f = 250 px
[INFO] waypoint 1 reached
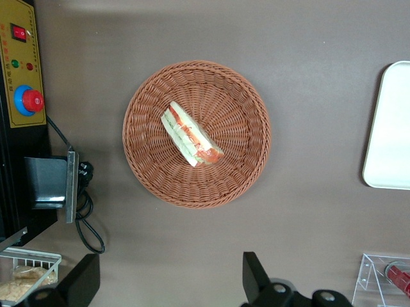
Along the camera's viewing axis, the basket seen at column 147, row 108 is 20.3 in out.
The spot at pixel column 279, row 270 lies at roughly 23.6 in from the camera.
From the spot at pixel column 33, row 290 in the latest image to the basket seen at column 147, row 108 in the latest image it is 18.4 in.
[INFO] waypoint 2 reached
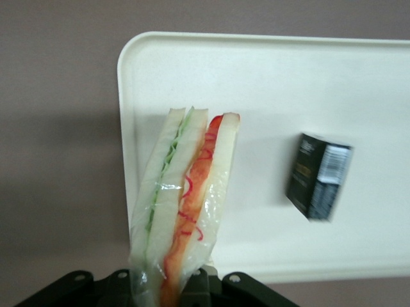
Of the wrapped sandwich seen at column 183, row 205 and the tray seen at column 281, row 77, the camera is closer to the wrapped sandwich.
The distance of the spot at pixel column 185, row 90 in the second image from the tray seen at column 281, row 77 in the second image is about 3.8 in.
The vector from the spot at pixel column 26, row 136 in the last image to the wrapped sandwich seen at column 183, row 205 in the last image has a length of 8.4 in.
